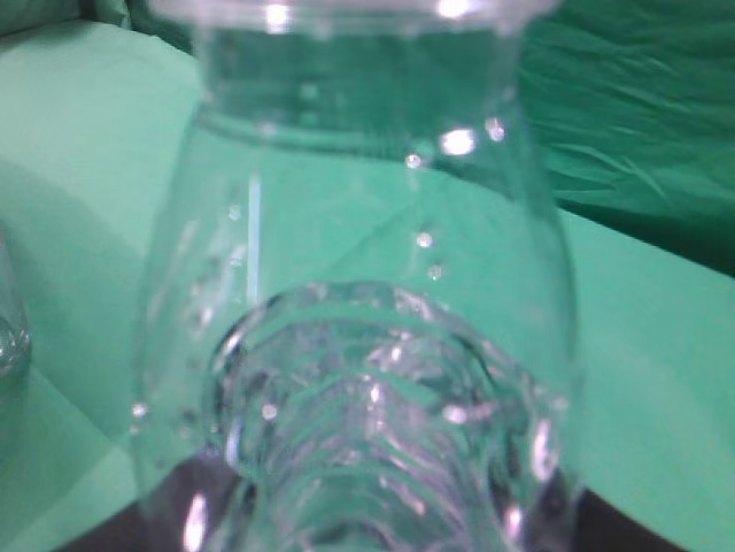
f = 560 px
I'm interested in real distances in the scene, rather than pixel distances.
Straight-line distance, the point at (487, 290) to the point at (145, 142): 0.361 m.
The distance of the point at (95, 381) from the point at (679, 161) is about 0.424 m.
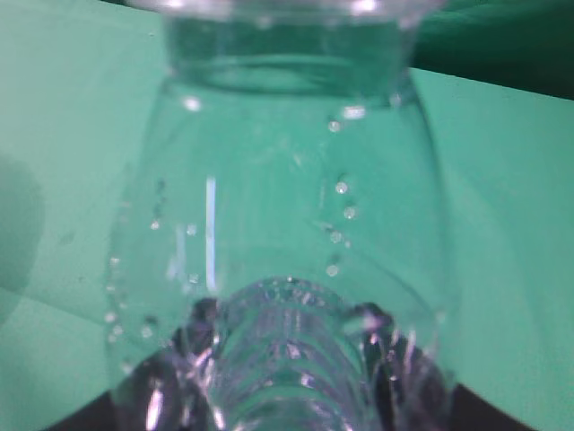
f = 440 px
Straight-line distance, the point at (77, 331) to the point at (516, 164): 0.342 m.
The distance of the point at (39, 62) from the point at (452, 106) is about 0.422 m.
